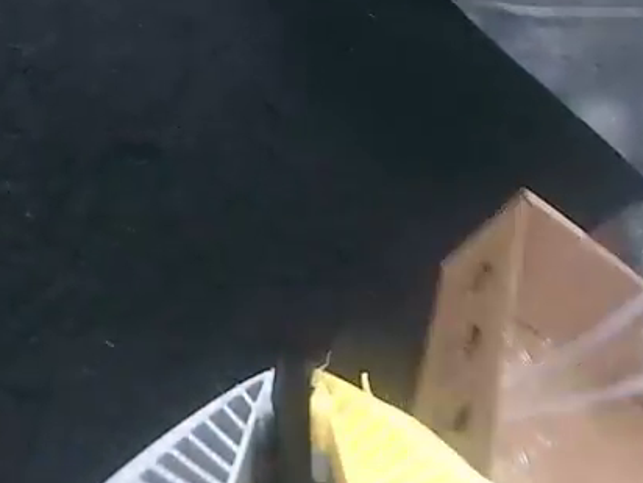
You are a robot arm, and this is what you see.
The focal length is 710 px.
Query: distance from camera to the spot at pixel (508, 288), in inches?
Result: I'd say 9.0 in.
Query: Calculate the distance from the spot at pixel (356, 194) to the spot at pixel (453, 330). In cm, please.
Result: Straight line: 7.2 cm.
